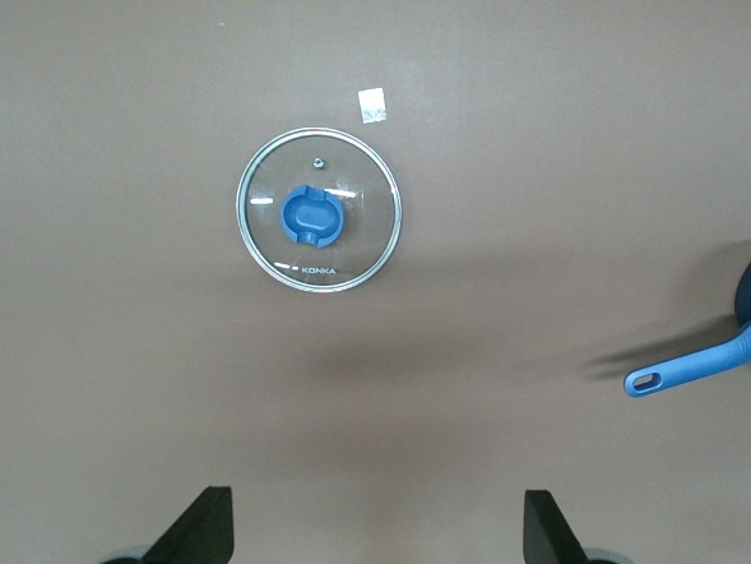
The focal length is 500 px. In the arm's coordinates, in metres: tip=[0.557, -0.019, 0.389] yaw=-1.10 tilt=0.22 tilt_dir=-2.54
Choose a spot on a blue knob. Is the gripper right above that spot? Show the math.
Blue knob: pixel (313, 217)
Going straight down, the gripper lands at: (390, 259)
Error right in the image: about -0.074 m
Error up in the image: about 0.051 m
Image right, in the arm's axes = (cos(yaw), sin(yaw)) = (cos(-1.10), sin(-1.10)) = (0.454, -0.891)
Image up, in the arm's axes = (-sin(yaw), cos(yaw)) = (0.891, 0.454)
Move = error right * image right + error up * image up = -0.074 * (0.454, -0.891) + 0.051 * (0.891, 0.454) = (0.012, 0.089) m
Goal = tip + move = (0.557, -0.019) + (0.012, 0.089) = (0.569, 0.070) m
Distance to move = sqrt(0.012^2 + 0.089^2) = 0.090 m
Lined up (within 0.02 m)? 0.090 >= 0.02, so no
